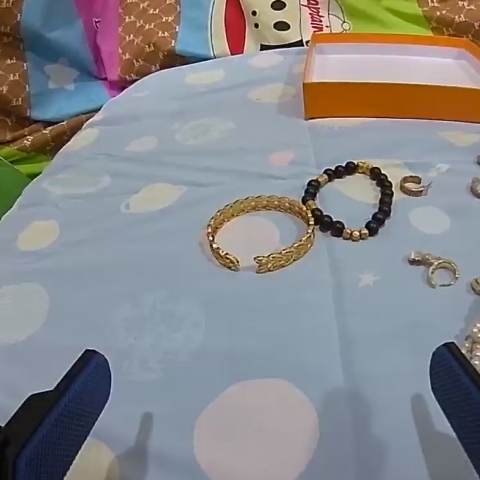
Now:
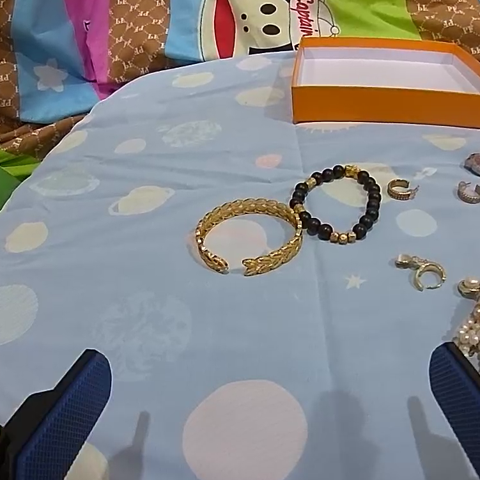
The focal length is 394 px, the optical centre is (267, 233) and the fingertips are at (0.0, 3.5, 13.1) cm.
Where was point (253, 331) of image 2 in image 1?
[265, 329]
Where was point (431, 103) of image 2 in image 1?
[444, 99]
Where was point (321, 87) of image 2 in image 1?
[333, 83]
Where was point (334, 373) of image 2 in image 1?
[346, 373]
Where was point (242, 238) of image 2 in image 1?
[253, 235]
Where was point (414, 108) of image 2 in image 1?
[427, 104]
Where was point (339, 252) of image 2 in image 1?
[352, 249]
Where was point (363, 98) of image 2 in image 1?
[375, 94]
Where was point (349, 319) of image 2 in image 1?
[362, 318]
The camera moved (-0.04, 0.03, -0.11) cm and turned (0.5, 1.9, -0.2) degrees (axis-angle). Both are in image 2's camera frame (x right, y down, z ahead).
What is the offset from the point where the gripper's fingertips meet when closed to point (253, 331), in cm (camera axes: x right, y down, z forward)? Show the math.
Match in image 1: (265, 329)
Lens distortion: small
Corrected for the turn = (265, 329) rotated by (-0.5, -1.9, 0.2) degrees = (252, 333)
Parallax in y = 333 − 331 = 2 px, too small to triangulate
Depth ≈ 17.2 cm
Right of the camera = (x − centre x) × depth / focal length = (253 − 267) × 17.2 / 394 = -0.6 cm
Down from the camera = (y − centre y) × depth / focal length = (331 − 233) × 17.2 / 394 = 4.3 cm
From the fingertips = (right, down, depth) − fingertips = (-0.6, 4.3, 17.2) − (0.0, 3.5, 13.1) = (-0.6, 0.8, 4.1) cm
Between the fingers? no
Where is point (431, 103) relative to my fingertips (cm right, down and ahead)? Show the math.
Match in image 1: (444, 99)
Lens distortion: too large to triangulate
Depth ≈ 29.7 cm
Right of the camera ≈ 13.8 cm
Down from the camera ≈ -10.9 cm
From the fingertips = (right, down, depth) − fingertips = (13.8, -10.9, 29.7) − (0.0, 3.5, 13.1) = (13.8, -14.4, 16.6) cm
Between the fingers? no
